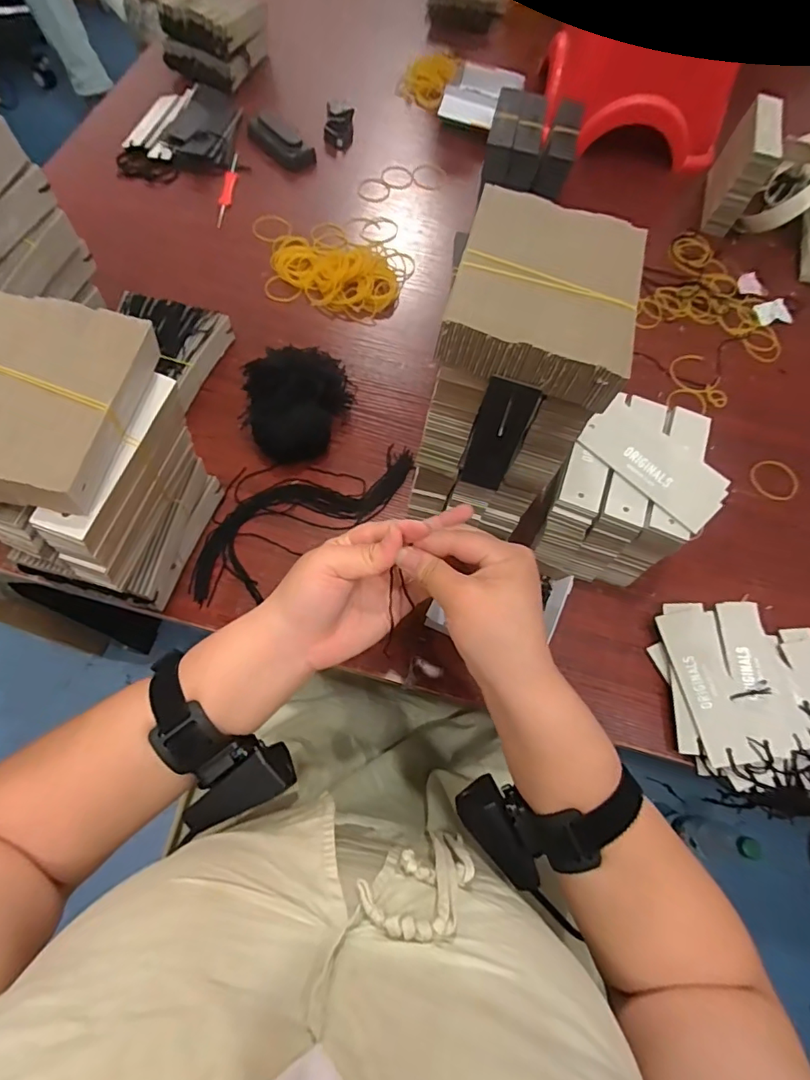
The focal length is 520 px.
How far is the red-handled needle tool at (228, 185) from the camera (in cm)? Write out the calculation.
Opposite edges: (236, 153), (219, 227)
Real span parallel to the image plane ~ 10.0 cm
Apparent span = sqrt((236 - 219)**2 + (227 - 153)**2) = 76 px
Depth = focal length * real span / apparent span = 520 * 10.0 / 76 = 68.4 cm
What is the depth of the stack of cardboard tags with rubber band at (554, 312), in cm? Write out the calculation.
Opposite edges: (455, 272), (635, 324)
Real span parallel to the image plane ~ 11.6 cm
Apparent span = sqrt((635 - 455)**2 + (324 - 272)**2) = 187 px
Depth = focal length * real span / apparent span = 520 * 11.6 / 187 = 32.3 cm
